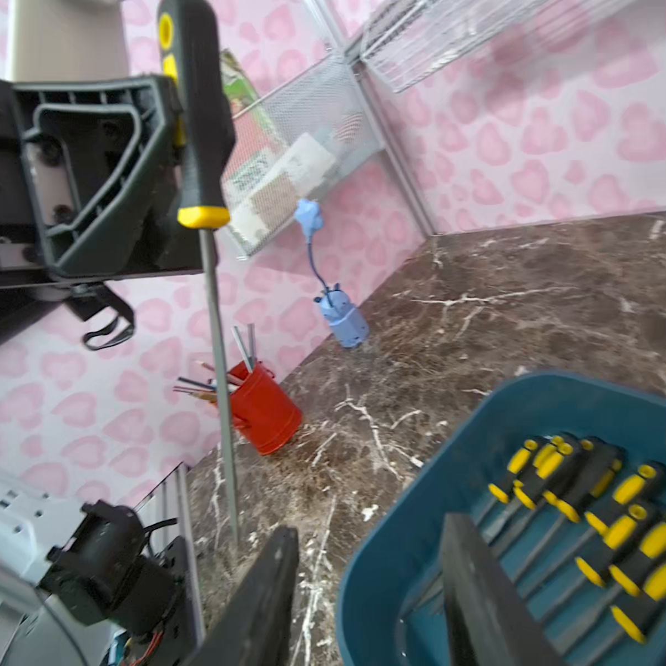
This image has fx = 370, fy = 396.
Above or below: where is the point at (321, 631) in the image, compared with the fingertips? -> below
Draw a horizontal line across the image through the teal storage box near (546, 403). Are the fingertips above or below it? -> below
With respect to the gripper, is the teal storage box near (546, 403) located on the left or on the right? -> right
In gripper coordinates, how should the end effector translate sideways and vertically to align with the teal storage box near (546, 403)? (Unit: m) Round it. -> 0.16 right; 0.11 down
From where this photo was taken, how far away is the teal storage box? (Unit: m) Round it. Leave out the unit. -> 0.32
